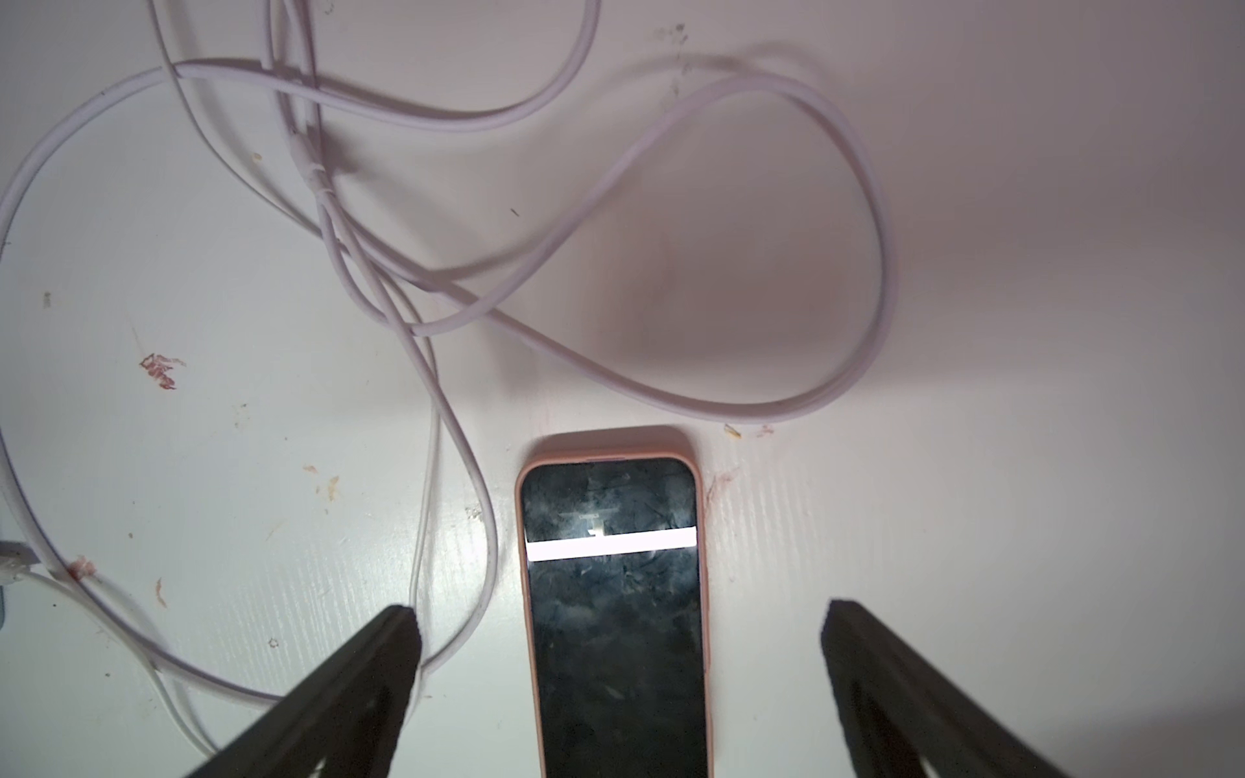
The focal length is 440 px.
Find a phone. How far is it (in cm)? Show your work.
Position in the image: (611, 549)
Edges: (526, 623), (705, 613)
Span in the image = √((705 − 526)² + (623 − 613)²) = 179 px
Physical span ≈ 7.4 cm
Depth = focal length × physical span ÷ span in the image = 440 × 7.4 ÷ 179 = 18.2 cm
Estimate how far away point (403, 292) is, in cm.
17.2
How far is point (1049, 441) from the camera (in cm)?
17.8
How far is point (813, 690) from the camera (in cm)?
19.4
